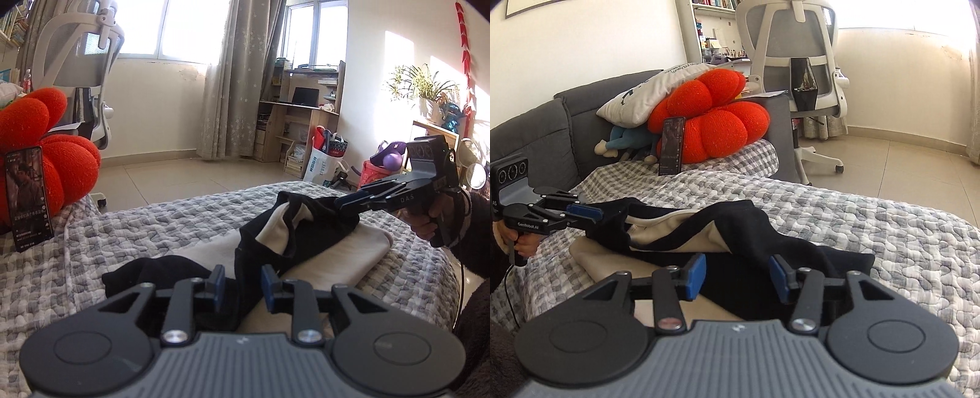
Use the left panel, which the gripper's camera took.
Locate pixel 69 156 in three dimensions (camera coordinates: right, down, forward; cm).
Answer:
(-32.8, -11.2, 33.4)

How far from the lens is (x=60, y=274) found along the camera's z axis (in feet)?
0.709

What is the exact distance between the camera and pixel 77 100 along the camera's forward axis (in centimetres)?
66.9

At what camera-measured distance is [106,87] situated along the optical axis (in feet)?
5.247

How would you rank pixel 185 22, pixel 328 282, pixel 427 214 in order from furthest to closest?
pixel 185 22, pixel 427 214, pixel 328 282

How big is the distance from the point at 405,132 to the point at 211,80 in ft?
6.011

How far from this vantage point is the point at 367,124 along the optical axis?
171.7 centimetres

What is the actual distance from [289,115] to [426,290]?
8.541 feet

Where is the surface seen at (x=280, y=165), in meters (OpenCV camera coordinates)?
(0.444, -0.575, 2.568)

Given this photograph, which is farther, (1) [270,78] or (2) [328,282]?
(1) [270,78]

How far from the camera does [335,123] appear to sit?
6.628 feet

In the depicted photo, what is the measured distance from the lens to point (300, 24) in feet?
6.883

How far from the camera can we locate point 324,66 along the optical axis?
197.5 centimetres

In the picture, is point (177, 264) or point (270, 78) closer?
point (177, 264)

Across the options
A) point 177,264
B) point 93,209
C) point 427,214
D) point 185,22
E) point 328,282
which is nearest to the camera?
point 177,264

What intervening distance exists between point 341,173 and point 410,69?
1149 mm

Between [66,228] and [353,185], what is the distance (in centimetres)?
212.1

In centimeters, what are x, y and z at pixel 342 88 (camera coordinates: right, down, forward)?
(100.3, -126.3, 186.3)

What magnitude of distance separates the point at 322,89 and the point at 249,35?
3.244 feet

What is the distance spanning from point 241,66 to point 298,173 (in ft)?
4.193

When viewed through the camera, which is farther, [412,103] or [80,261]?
[412,103]

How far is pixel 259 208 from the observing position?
438mm

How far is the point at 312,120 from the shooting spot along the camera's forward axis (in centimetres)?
195.7
